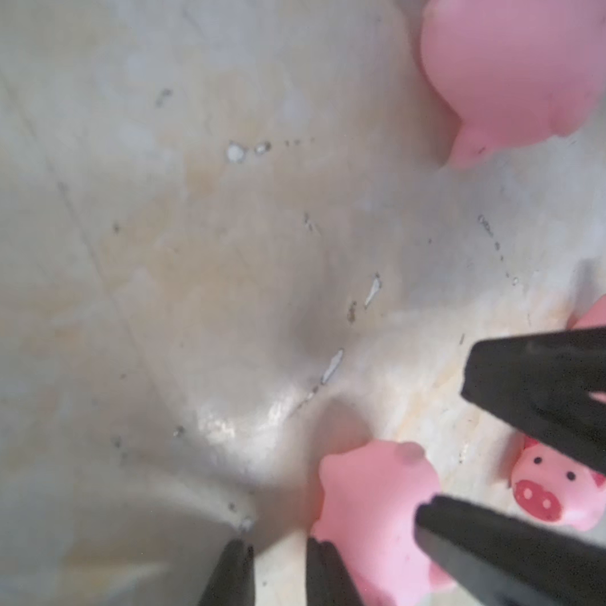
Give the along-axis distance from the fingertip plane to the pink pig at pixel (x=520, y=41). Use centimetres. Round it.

Estimated 3 centimetres.

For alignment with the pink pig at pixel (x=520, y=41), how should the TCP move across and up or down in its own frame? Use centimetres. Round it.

Go 5 centimetres right and 10 centimetres up.

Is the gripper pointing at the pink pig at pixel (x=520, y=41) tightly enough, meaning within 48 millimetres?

no

